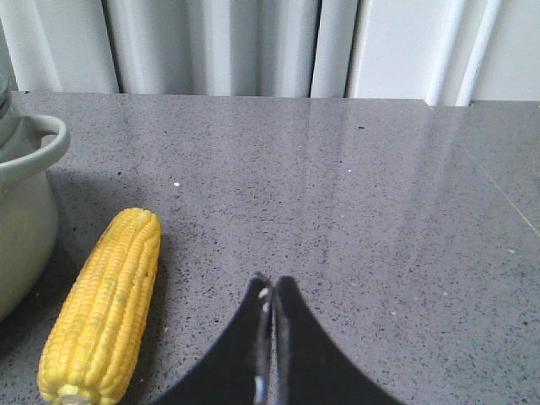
[request] On the wrist camera, does the arm need to shift up or down to be pointed dead at the bright yellow corn cob at (90, 352)?
[reply] Down
[request] Does the bright yellow corn cob at (90, 352) appear on the right-hand side relative to the gripper? Reply YES or NO.
[reply] NO
[request] Give the along-axis distance from the fingertip plane to the bright yellow corn cob at (90, 352). In centimetres, please. Spell it out.
[reply] Eight centimetres
